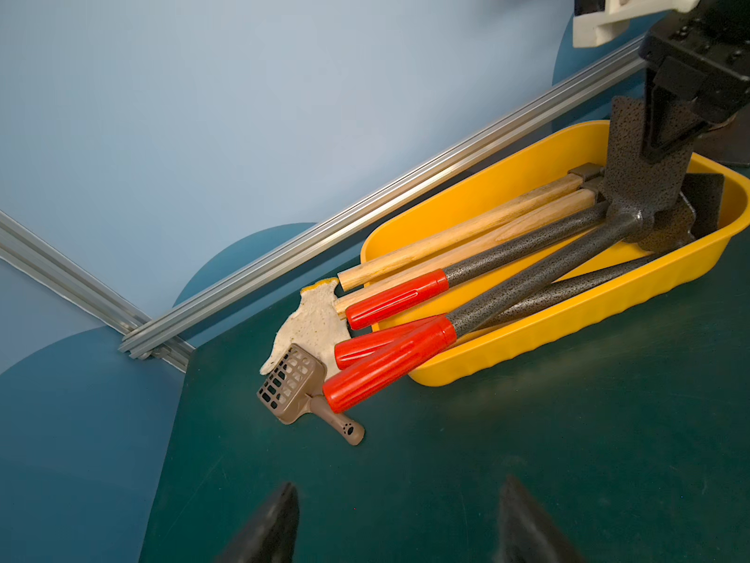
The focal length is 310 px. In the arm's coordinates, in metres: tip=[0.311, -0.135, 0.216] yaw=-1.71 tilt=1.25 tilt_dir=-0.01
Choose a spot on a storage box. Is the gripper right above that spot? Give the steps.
Storage box: at (560, 326)
Going straight down, the gripper lands: below the image
Gap right in the image ~ 0.097 m
Gap up in the image ~ 0.154 m
Image right, in the arm's axes = (cos(yaw), sin(yaw)) = (cos(-1.71), sin(-1.71)) = (-0.139, -0.990)
Image up, in the arm's axes = (-sin(yaw), cos(yaw)) = (0.990, -0.139)
Move = gap right * image right + gap up * image up = 0.097 * (-0.139, -0.990) + 0.154 * (0.990, -0.139) = (0.139, -0.117) m
Target = tip + move = (0.311, -0.135) + (0.139, -0.117) = (0.450, -0.252) m
Length of the move = sqrt(0.139**2 + (-0.117)**2) = 0.182 m
Lined up (within 0.02 m)? 0.182 >= 0.02, so no
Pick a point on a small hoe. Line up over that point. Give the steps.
Small hoe: at (536, 278)
Going straight down, the gripper lands: below the image
Gap right in the image ~ 0.085 m
Gap up in the image ~ 0.174 m
Image right, in the arm's axes = (cos(yaw), sin(yaw)) = (cos(-1.71), sin(-1.71)) = (-0.139, -0.990)
Image up, in the arm's axes = (-sin(yaw), cos(yaw)) = (0.990, -0.139)
Move = gap right * image right + gap up * image up = 0.085 * (-0.139, -0.990) + 0.174 * (0.990, -0.139) = (0.160, -0.108) m
Target = tip + move = (0.311, -0.135) + (0.160, -0.108) = (0.471, -0.243) m
Length of the move = sqrt(0.160**2 + (-0.108)**2) = 0.193 m
Lined up before moving (within 0.02 m)? 0.193 >= 0.02, so no
